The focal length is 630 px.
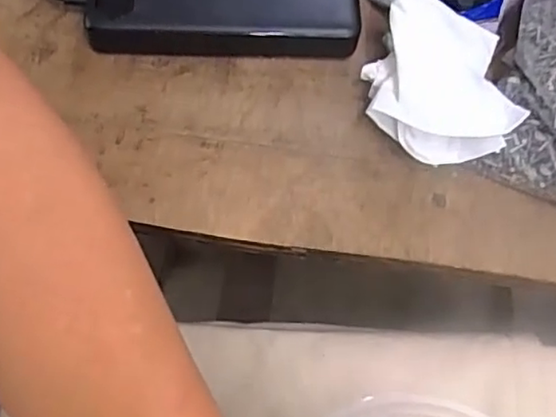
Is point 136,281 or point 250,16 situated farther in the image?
point 250,16

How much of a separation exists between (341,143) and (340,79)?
1.67 inches

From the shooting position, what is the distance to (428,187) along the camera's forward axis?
33.5cm

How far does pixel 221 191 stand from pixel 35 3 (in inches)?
6.74

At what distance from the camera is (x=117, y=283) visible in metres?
0.196

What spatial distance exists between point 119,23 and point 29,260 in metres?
0.187

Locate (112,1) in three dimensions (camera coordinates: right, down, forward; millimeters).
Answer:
(-96, -120, 346)

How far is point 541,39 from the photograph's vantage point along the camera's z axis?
0.323 meters

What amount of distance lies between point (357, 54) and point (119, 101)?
141 mm

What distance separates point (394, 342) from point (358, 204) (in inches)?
2.87

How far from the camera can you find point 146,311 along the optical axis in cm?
19.6

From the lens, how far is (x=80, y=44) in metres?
0.353

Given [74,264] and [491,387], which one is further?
[491,387]

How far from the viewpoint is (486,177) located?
1.111 ft

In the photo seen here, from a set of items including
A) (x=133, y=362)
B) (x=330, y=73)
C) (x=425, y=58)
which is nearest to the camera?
(x=133, y=362)

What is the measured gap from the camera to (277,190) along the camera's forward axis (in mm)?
327

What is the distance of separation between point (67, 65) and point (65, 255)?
0.632 ft

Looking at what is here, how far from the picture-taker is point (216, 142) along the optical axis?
33.7cm

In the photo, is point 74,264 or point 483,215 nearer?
point 74,264

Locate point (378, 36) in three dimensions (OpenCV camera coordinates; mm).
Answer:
(60, -105, 375)

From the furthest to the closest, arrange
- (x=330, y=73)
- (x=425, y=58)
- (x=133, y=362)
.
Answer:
(x=330, y=73) > (x=425, y=58) > (x=133, y=362)

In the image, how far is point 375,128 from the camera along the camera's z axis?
0.343m

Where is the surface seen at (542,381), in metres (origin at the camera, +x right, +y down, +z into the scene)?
(0.129, 0.083, 0.330)
